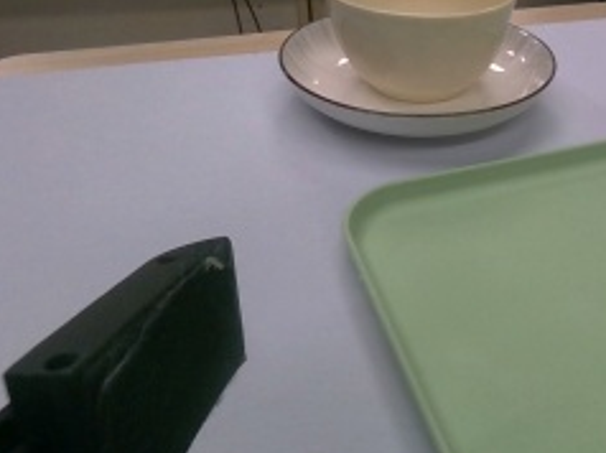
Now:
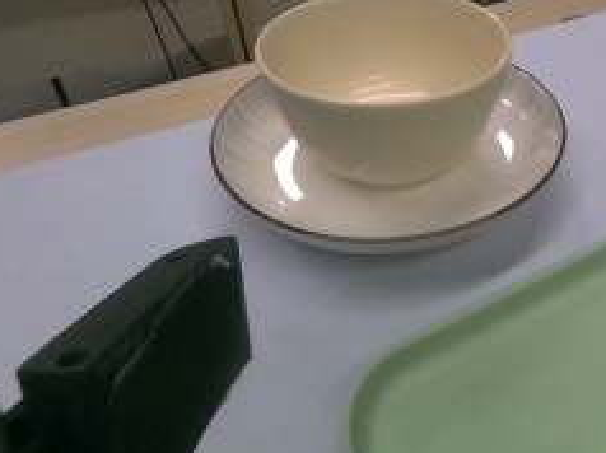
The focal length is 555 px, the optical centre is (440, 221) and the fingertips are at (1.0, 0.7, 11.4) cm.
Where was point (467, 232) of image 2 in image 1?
[467, 123]
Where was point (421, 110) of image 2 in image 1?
[437, 22]
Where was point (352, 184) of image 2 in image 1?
[383, 97]
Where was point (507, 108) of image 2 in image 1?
[511, 56]
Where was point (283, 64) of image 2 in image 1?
out of view
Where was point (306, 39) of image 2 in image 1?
out of view
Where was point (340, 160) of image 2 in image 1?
[375, 67]
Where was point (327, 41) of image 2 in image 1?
out of view
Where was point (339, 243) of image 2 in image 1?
[370, 116]
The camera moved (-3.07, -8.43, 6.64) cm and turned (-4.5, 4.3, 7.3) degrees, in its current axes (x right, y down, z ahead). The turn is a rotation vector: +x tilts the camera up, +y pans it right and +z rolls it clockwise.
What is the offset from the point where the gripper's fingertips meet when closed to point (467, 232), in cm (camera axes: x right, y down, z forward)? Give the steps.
Same point in image 1: (467, 123)
Lens distortion: small
With the camera's turn undone = (467, 123) rotated by (4.5, -4.3, -7.3) degrees = (410, 77)
Disparity in y = 77 - 232 = -155 px
Pixels from centre = 77 - 221 = -144 px
Depth = (focal length * move down - pixels from centre * move ahead) / disparity = (555 * (-8.43) - (-144) * 6.64) / (-155) = (-4678.65 - (-956.16)) / (-155) = -3722.49 / (-155) = 24.0 cm
Right of the camera = (x - centre x) * depth / focal length = (467 - 440) * 24.0 / 555 = 1.2 cm
Down from the camera = (y - centre y) * depth / focal length = (232 - 221) * 24.0 / 555 = 0.5 cm
Offset = (right, down, depth) - fingertips = (1.2, 0.5, 24.0) - (1.0, 0.7, 11.4) = (0.2, -0.2, 12.6) cm
Would closing now pinch that exact spot? no
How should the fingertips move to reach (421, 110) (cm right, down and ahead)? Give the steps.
Same point in image 1: (437, 22)
Lens distortion: small
With the camera's turn undone = (437, 22) rotated by (4.5, -4.3, -7.3) degrees = (365, -25)
Disparity in y = -25 - 110 = -135 px
Pixels from centre = -25 - 221 = -246 px
Depth = (focal length * move down - pixels from centre * move ahead) / disparity = (555 * (-8.43) - (-246) * 6.64) / (-135) = (-4678.65 - (-1633.44)) / (-135) = -3045.21 / (-135) = 22.6 cm
Right of the camera = (x - centre x) * depth / focal length = (421 - 440) * 22.6 / 555 = -0.8 cm
Down from the camera = (y - centre y) * depth / focal length = (110 - 221) * 22.6 / 555 = -4.5 cm
Offset = (right, down, depth) - fingertips = (-0.8, -4.5, 22.6) - (1.0, 0.7, 11.4) = (-1.8, -5.2, 11.2) cm
Would closing now pinch that exact spot? no
